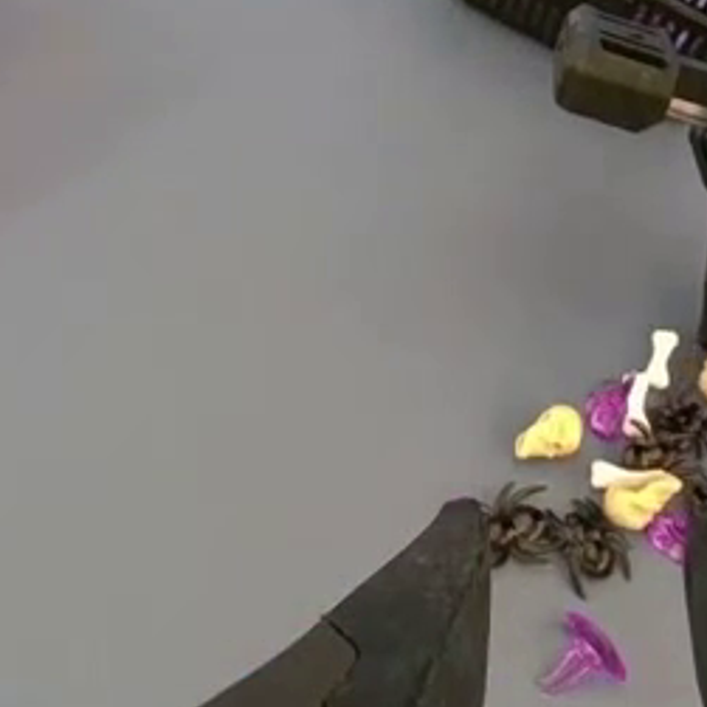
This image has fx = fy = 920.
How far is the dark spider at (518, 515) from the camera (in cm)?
29.5
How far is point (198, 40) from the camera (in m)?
0.354
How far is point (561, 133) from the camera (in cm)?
38.7
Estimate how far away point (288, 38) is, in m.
0.369
